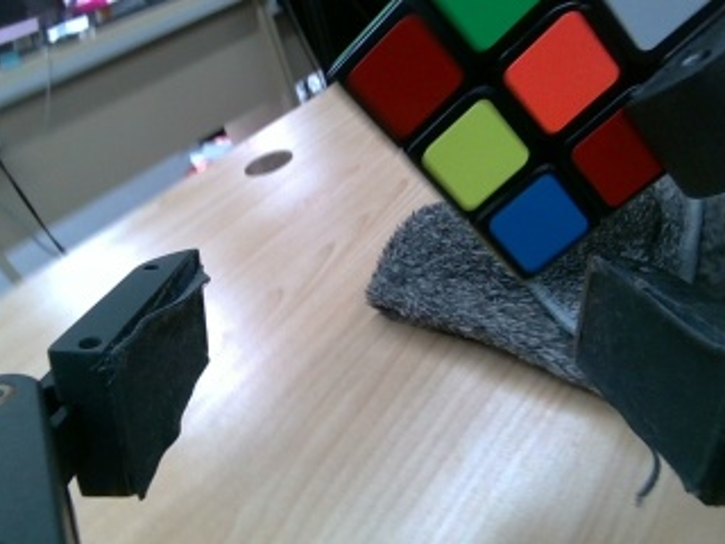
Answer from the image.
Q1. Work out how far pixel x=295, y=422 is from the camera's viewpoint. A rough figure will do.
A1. 22 centimetres

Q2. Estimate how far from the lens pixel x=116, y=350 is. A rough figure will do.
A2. 7 centimetres

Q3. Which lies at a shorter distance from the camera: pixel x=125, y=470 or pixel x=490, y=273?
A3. pixel x=125, y=470

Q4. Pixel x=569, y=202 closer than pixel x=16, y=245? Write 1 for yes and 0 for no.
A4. 1

